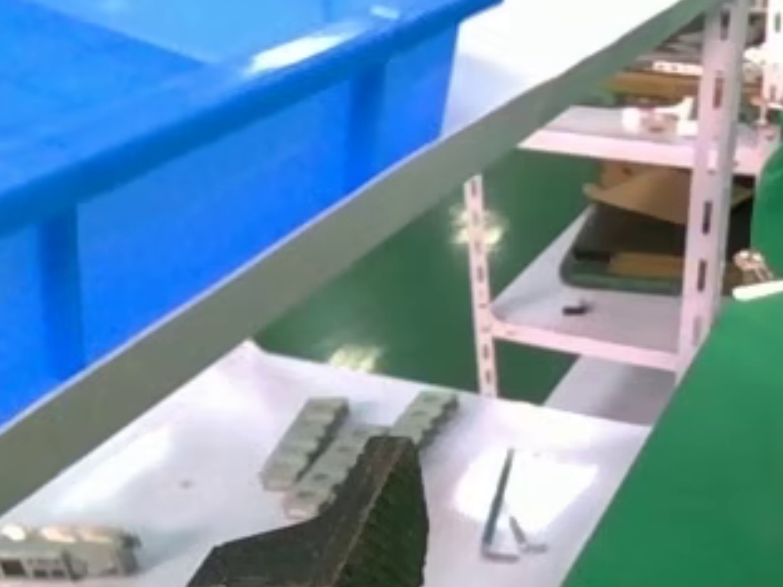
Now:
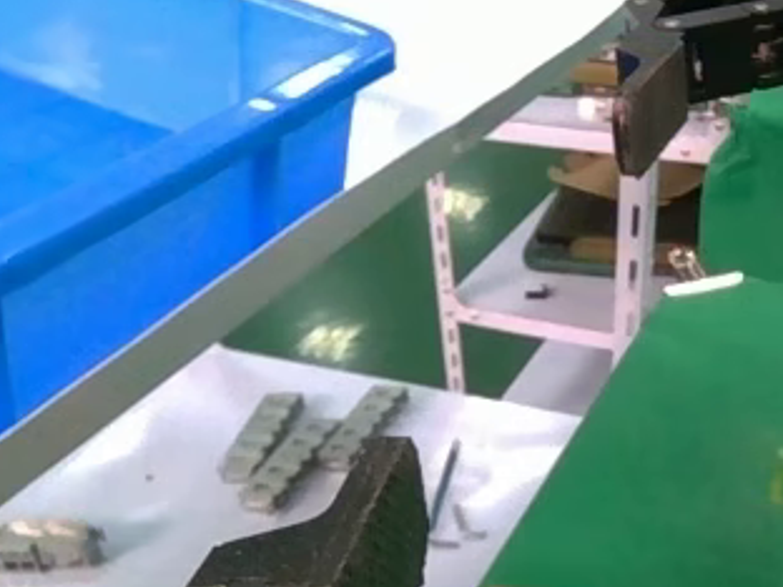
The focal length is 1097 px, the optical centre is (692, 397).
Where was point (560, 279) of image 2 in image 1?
[599, 295]
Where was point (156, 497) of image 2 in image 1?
[194, 505]
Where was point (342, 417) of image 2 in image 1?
[390, 423]
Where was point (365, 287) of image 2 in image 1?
[388, 307]
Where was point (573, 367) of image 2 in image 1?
[609, 384]
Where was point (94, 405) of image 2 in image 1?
[172, 358]
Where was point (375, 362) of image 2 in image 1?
[405, 380]
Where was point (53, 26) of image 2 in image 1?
out of view
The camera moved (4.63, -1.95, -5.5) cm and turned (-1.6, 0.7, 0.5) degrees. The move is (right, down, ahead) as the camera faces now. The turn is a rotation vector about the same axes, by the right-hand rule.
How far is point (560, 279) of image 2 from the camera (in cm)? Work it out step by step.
In image 1: (599, 295)
Lens distortion: small
Without the rotation = (599, 295) rotated by (1.6, -0.7, -0.5) degrees = (584, 265)
Shift in x = 584 - 560 = 24 px
Pixels from centre = 584 - 692 = -108 px
Depth = (focal length · move right - pixels from centre · move ahead) / shift = (1097 · 4.63 - (-108) · (-5.5)) / 24 = (5079.11 - 594) / 24 = 4485.11 / 24 = 186.9 cm
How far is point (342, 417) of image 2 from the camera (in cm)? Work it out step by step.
In image 1: (390, 423)
Lens distortion: small
Without the rotation = (390, 423) rotated by (1.6, -0.7, -0.5) degrees = (376, 395)
Shift in x = 376 - 342 = 34 px
Pixels from centre = 376 - 692 = -316 px
Depth = (focal length · move right - pixels from centre · move ahead) / shift = (1097 · 4.63 - (-316) · (-5.5)) / 34 = (5079.11 - 1738) / 34 = 3341.11 / 34 = 98.3 cm
